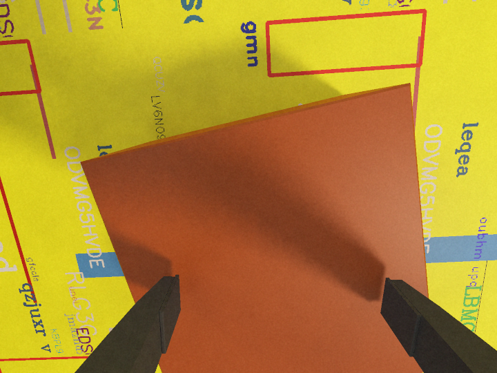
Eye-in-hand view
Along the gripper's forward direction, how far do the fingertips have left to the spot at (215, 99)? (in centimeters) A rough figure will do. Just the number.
7

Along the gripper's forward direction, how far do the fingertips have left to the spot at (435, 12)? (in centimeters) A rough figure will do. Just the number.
7

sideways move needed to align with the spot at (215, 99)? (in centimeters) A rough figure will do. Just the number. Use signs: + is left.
3

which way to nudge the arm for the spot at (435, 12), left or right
right

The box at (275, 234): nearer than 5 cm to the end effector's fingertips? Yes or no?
Yes.

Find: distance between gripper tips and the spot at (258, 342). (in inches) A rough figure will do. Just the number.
1

